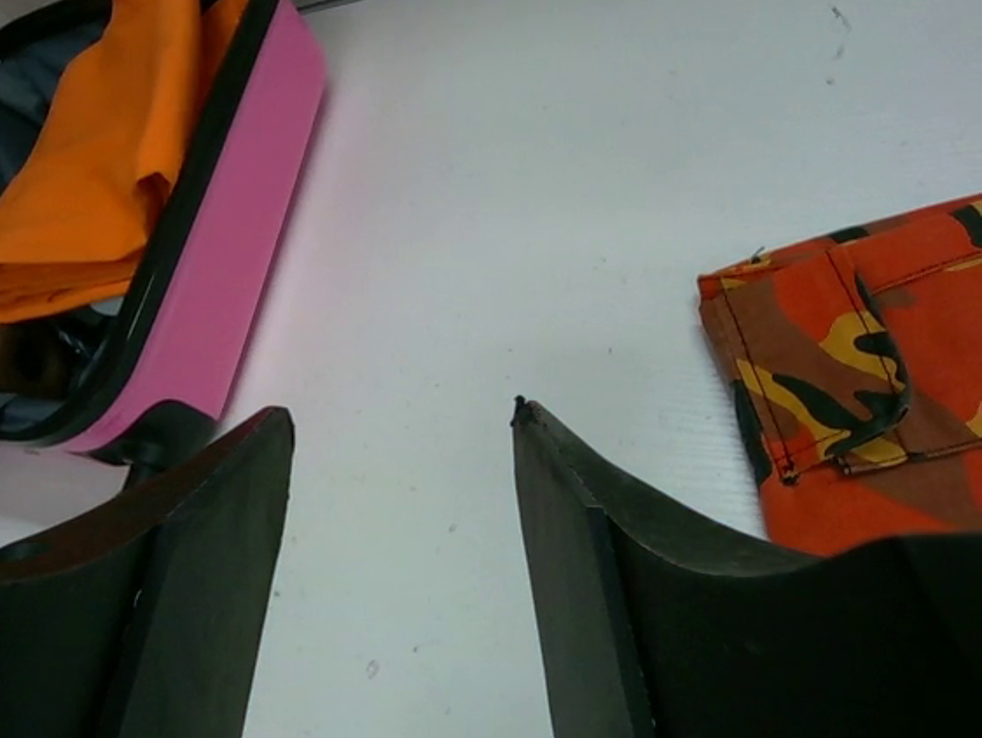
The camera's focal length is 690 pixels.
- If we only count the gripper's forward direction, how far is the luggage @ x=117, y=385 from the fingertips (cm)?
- Something like 14.5 cm.
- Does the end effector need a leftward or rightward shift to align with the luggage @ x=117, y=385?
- left
